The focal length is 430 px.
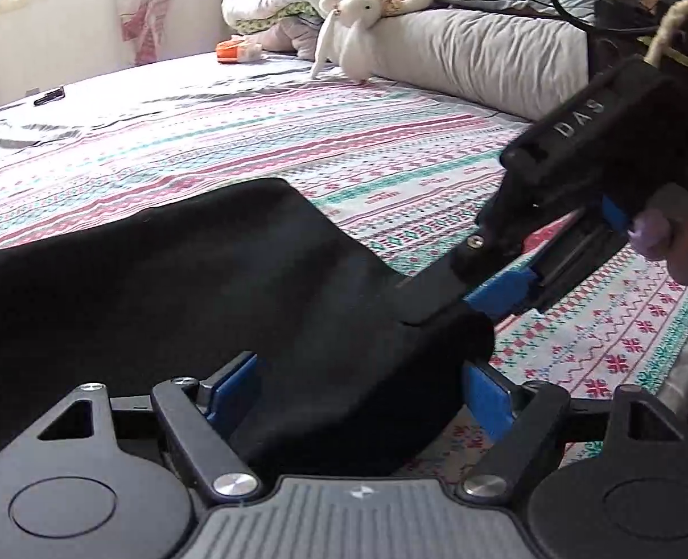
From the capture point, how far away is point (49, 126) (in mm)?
698

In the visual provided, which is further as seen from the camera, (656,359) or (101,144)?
(101,144)

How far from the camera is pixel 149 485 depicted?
0.192 feet

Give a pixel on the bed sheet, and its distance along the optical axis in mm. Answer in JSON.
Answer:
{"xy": [375, 148], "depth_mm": 512}

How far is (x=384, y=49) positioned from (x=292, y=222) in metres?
0.70

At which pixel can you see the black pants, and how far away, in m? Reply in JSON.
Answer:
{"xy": [147, 290], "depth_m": 0.246}

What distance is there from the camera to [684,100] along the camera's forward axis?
0.11m

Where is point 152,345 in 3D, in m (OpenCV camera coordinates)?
(-0.108, 0.038, 0.219)

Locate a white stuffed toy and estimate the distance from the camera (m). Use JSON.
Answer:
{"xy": [352, 17], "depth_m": 0.798}

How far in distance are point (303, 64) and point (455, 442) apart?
1154mm

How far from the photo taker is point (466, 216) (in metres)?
0.38

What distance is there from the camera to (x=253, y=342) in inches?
8.83

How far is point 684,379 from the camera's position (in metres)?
0.19

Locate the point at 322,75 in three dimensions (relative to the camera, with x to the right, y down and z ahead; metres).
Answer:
(-0.055, -0.492, 0.942)

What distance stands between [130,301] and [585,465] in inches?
9.84

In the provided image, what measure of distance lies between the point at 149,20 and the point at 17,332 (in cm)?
238.9

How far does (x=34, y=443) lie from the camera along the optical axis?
6.3 centimetres

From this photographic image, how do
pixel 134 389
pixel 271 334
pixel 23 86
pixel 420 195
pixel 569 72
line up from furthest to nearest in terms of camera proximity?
pixel 23 86, pixel 569 72, pixel 420 195, pixel 271 334, pixel 134 389

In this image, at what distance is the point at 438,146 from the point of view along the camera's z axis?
52.7 centimetres

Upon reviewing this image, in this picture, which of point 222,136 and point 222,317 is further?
point 222,136
